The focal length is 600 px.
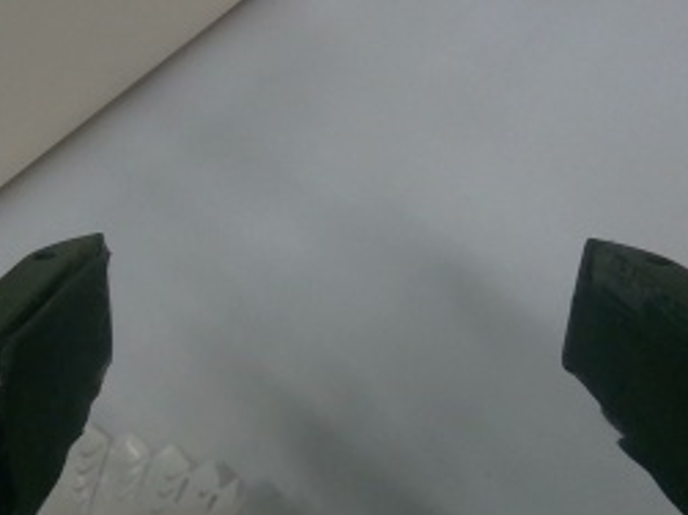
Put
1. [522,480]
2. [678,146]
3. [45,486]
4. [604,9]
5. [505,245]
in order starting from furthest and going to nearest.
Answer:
[604,9] > [678,146] > [505,245] > [522,480] > [45,486]

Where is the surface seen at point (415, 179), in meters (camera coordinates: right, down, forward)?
(0.023, -0.026, 0.201)

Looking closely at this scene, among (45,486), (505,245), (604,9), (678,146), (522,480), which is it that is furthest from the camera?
(604,9)

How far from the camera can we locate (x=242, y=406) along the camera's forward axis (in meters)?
0.165

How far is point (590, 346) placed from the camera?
91 millimetres

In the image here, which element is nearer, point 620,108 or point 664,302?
point 664,302

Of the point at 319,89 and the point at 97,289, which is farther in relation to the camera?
the point at 319,89

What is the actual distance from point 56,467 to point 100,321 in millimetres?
22

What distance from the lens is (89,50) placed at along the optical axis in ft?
0.565

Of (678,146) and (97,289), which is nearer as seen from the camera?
(97,289)

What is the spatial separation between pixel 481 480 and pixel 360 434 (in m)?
0.033

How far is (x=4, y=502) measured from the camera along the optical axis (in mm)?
64

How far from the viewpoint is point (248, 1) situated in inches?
9.26

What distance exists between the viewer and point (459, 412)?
169mm

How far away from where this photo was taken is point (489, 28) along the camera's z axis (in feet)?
0.770

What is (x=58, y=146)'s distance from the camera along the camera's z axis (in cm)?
19.7

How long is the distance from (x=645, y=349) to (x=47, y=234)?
16.9 cm

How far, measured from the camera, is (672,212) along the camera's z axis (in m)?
0.201

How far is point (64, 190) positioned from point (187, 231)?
0.046 metres

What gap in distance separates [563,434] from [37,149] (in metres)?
0.177

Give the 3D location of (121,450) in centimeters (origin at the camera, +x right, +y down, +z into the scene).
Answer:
(-6.0, 5.2, 15.7)

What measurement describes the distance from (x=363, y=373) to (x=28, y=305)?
0.373ft

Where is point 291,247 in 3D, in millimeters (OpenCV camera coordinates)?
(-17, -3, 187)
